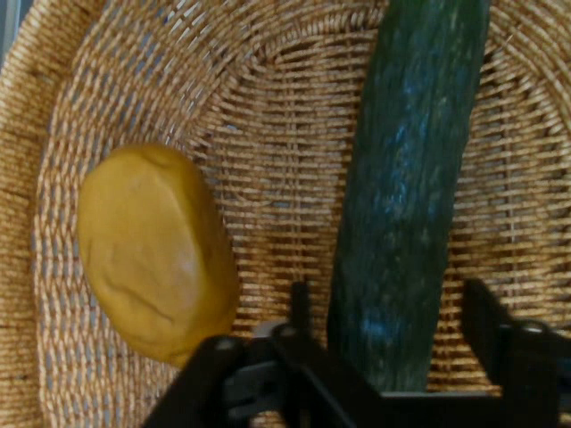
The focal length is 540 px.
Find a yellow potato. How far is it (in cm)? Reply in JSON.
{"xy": [155, 251], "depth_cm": 19.8}
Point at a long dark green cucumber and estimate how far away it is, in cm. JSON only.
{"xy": [423, 78], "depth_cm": 18.6}
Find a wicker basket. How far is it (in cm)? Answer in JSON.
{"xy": [248, 85], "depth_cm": 24.4}
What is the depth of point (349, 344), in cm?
18.7
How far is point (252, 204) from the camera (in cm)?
24.3
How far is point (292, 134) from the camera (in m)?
0.239
